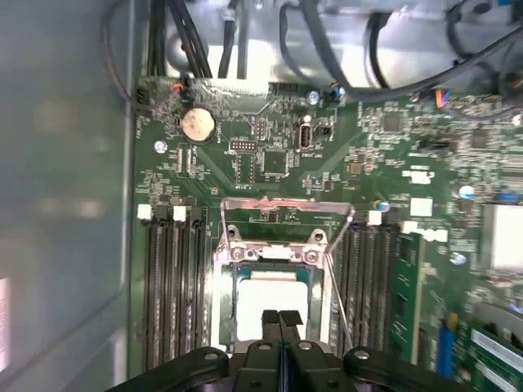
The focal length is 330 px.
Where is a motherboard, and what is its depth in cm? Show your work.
Location: (282, 195)
Edge pixels: (133, 226), (516, 234)
Span in pixels = √((516 − 133)² + (234 − 226)²) = 383 px
Real span ≈ 24.4 cm
Distance = focal length × real span / span in pixels = 330 × 24.4 / 383 = 21.0 cm
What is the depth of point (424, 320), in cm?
21.4
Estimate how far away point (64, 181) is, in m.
0.135
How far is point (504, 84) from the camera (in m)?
0.206
